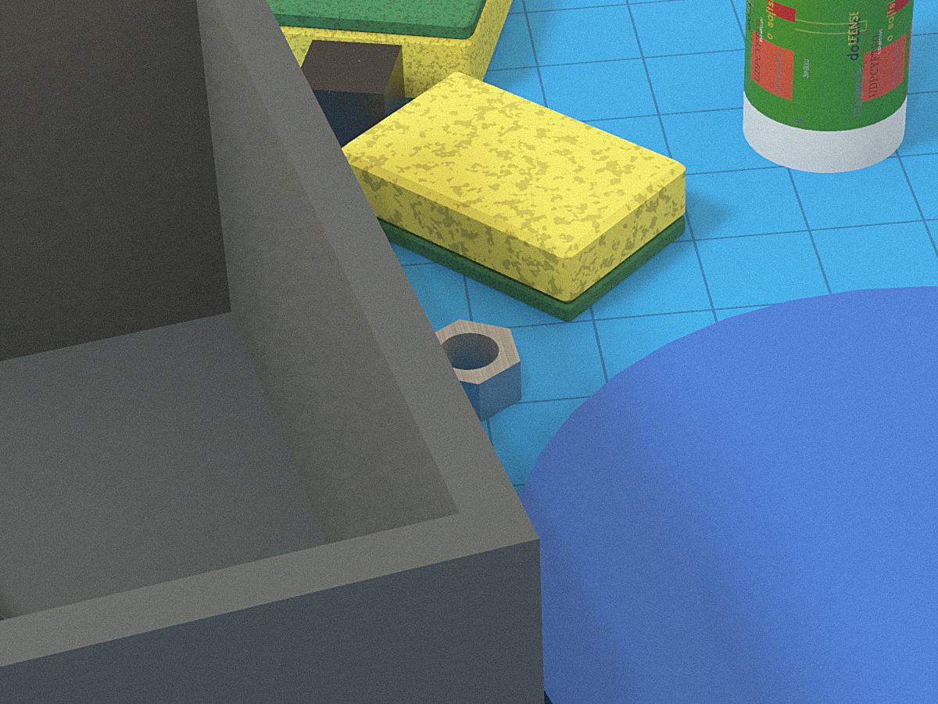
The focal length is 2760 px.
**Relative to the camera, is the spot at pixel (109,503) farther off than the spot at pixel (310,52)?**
No

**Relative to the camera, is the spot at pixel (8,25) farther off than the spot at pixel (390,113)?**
No

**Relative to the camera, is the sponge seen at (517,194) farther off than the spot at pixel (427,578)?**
Yes

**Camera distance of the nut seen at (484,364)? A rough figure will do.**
763 mm

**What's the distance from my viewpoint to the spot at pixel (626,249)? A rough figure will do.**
790 mm

